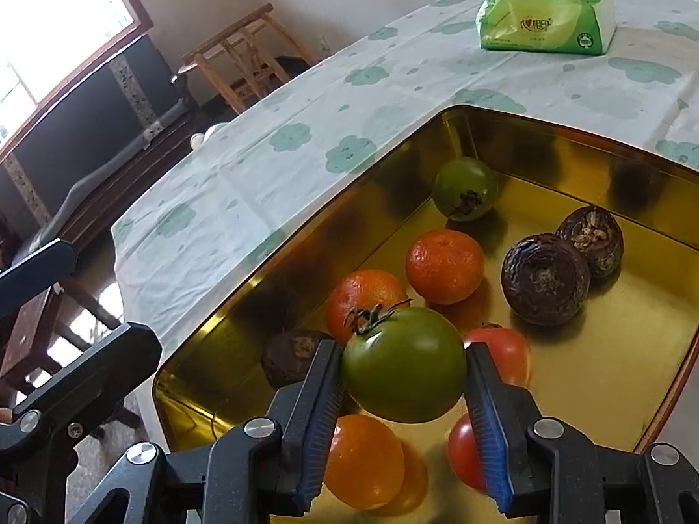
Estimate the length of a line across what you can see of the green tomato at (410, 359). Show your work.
Actual size ~ 3.3 cm
Edges: (344, 357), (464, 361)
Apparent size = sqrt((464 - 344)**2 + (361 - 357)**2) = 120 px
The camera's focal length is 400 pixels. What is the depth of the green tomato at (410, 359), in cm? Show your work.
Depth = focal length * actual size / apparent size = 400 * 3.3 / 120 = 11.0 cm
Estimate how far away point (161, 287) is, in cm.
29.8
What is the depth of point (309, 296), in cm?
21.6
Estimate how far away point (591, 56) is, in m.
0.32
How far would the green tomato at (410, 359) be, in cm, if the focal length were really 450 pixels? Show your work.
Depth = focal length * actual size / apparent size = 450 * 3.3 / 120 = 12.4 cm
